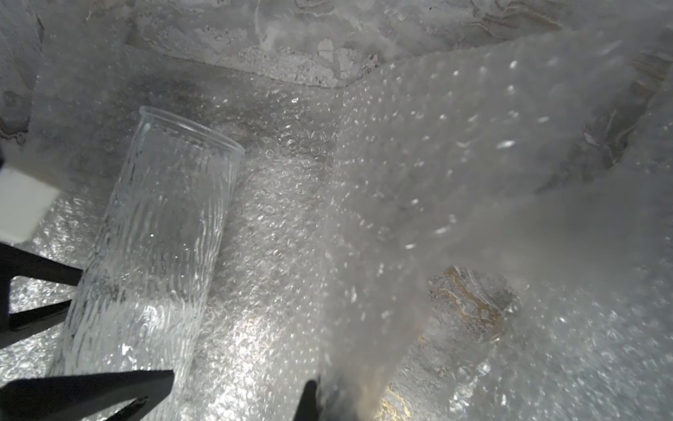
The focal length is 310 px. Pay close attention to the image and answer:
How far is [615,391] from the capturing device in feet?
0.584

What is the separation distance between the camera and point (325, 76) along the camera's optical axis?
22.8 cm

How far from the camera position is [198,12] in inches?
10.04

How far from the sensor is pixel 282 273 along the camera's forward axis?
8.86 inches

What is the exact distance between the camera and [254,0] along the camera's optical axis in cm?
24.5

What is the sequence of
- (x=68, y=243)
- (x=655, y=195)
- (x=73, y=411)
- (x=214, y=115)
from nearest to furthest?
(x=73, y=411), (x=655, y=195), (x=214, y=115), (x=68, y=243)

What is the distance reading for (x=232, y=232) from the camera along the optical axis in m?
0.236

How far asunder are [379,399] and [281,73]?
0.227 metres

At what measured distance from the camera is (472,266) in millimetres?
198

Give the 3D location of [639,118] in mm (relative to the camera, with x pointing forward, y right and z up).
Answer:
(186, 177, 50)

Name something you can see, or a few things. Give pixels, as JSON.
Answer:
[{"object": "bubble wrap", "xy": [523, 192]}, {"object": "clear vase", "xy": [156, 259]}]

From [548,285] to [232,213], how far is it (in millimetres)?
219

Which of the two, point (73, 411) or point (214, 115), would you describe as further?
point (214, 115)

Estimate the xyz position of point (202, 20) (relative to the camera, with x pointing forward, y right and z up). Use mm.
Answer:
(254, -109, 142)

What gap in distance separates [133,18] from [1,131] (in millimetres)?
173

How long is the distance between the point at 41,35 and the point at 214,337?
0.309 m

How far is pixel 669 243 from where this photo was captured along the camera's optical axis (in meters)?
0.179

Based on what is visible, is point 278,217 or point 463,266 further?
point 278,217
